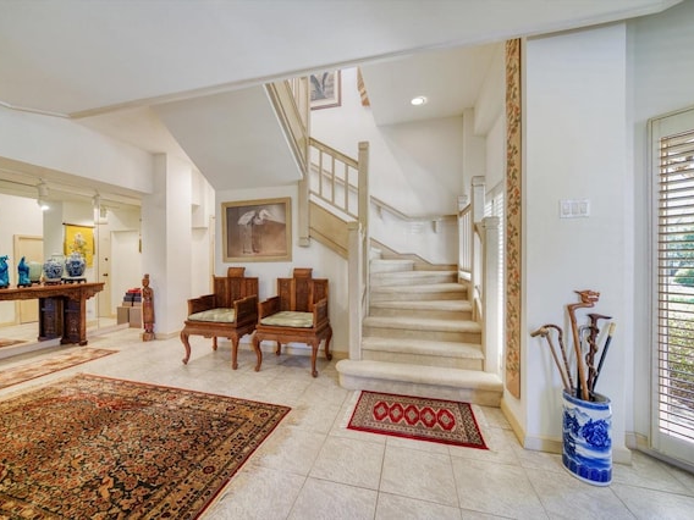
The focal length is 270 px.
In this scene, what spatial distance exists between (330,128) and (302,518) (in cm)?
487

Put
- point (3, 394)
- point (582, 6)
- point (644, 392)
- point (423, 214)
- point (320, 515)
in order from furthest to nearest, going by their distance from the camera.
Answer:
point (423, 214) > point (3, 394) > point (644, 392) > point (582, 6) > point (320, 515)

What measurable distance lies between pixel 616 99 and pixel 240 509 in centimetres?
309

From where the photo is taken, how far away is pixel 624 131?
68.3 inches

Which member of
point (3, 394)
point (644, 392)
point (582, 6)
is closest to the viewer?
point (582, 6)

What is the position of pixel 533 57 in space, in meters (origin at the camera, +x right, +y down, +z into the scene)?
(1.17, -1.28, 1.79)

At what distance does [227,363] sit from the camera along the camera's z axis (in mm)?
3174

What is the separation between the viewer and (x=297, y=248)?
3596mm

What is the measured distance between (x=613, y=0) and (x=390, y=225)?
3.16 metres

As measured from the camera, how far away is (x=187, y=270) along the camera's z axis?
15.1 ft

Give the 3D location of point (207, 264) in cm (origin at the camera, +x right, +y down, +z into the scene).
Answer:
(-299, 9, 566)

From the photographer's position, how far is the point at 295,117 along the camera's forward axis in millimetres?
3211

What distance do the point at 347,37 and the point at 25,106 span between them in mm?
3196

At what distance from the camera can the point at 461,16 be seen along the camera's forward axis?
162 cm

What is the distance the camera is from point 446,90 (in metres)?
3.46

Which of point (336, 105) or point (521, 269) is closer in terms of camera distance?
point (521, 269)

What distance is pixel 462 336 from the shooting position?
2.75m

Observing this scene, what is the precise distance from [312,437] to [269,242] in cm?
248

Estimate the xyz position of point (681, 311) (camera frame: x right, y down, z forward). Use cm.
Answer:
(193, 30, 168)

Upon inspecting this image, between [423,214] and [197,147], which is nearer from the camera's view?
[197,147]

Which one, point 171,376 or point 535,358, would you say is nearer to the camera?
point 535,358

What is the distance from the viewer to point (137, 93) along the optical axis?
230 centimetres

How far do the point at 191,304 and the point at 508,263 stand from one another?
10.9ft
